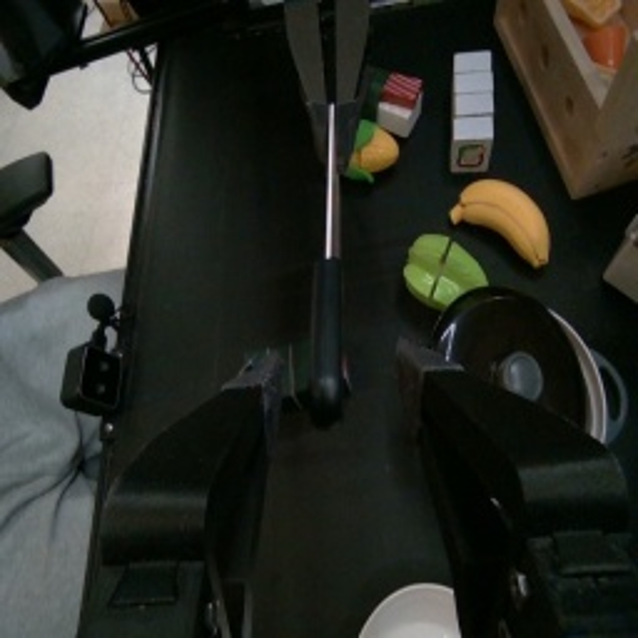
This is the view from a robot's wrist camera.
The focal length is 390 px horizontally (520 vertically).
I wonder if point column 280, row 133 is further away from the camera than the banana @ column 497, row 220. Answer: yes
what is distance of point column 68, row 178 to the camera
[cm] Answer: 143.0 cm
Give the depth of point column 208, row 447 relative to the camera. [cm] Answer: 8.9 cm
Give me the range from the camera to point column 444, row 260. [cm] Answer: 30.0 cm
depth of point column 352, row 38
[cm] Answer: 24.2 cm
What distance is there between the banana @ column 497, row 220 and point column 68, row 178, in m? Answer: 1.582 m
